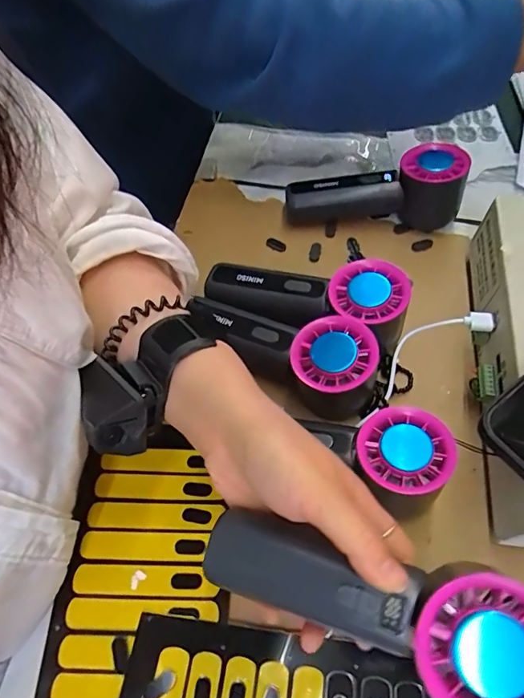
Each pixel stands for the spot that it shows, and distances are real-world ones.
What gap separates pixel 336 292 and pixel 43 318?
0.191m

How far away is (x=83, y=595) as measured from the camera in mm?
272

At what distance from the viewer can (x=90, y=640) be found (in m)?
0.260

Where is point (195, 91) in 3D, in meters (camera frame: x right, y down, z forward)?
(-0.053, -0.208, 0.382)

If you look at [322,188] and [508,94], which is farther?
[508,94]

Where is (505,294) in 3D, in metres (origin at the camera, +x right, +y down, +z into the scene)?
(0.169, -0.037, 0.303)

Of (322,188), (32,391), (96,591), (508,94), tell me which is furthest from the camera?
(508,94)

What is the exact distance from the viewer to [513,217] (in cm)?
34.8

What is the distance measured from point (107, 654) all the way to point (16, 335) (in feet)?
0.628

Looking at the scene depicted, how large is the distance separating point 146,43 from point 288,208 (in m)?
0.165

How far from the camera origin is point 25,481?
211 millimetres

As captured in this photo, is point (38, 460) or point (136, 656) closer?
point (38, 460)

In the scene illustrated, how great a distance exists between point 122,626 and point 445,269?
0.377 meters

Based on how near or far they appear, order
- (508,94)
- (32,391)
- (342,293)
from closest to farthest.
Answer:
(32,391) → (342,293) → (508,94)

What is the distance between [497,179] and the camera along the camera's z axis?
0.451 metres

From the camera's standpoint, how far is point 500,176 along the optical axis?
17.85 inches

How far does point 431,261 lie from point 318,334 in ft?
0.571

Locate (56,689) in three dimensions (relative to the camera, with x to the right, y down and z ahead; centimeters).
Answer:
(-11.7, 19.5, 24.9)

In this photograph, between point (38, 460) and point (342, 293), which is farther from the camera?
point (342, 293)

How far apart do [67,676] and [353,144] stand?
51.6 cm

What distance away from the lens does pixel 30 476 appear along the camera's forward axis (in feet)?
0.699

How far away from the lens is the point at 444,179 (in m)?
0.370

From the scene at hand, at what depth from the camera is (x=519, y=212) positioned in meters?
0.352
